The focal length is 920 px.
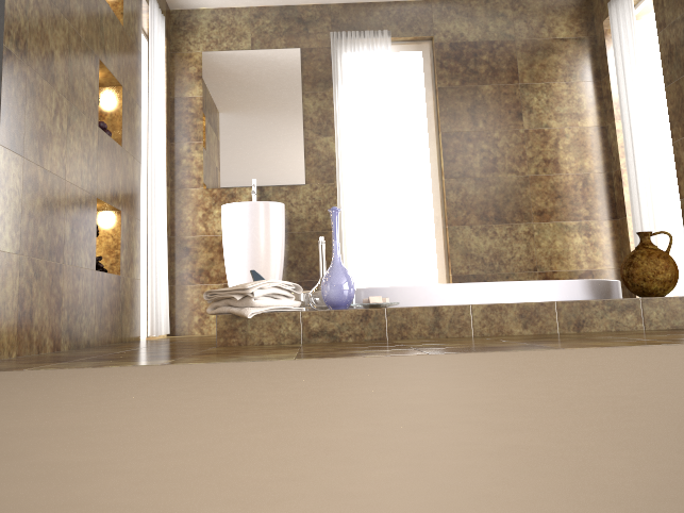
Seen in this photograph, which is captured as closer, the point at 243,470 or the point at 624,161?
the point at 243,470

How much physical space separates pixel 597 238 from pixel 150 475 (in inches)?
261

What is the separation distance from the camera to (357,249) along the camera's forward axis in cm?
693

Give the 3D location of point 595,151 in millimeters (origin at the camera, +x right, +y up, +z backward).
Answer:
(1923, 799, -7030)

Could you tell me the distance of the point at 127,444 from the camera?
85 centimetres

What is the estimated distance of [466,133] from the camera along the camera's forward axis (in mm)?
7015

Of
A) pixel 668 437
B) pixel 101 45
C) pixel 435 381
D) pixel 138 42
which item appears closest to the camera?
pixel 668 437

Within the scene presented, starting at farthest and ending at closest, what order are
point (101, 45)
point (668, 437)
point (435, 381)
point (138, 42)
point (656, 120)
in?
point (656, 120), point (138, 42), point (101, 45), point (435, 381), point (668, 437)

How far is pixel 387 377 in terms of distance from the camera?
160 centimetres

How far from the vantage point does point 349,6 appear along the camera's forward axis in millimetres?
7050

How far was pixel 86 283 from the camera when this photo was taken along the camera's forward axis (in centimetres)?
433

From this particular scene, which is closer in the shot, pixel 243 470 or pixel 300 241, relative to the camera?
pixel 243 470

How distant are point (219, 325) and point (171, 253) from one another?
332 centimetres

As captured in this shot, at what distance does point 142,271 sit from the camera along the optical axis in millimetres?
6652

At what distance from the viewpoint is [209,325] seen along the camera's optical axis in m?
6.87

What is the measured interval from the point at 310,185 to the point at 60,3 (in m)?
3.33

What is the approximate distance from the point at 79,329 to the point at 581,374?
3108 millimetres

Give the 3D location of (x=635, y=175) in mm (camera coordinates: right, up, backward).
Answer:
(2011, 564, -6382)

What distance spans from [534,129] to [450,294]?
3.52 meters

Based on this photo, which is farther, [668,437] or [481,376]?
[481,376]

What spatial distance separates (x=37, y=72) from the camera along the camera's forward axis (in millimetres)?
3517

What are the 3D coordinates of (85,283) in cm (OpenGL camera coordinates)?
(-119, -12, -431)

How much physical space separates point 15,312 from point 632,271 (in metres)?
2.42
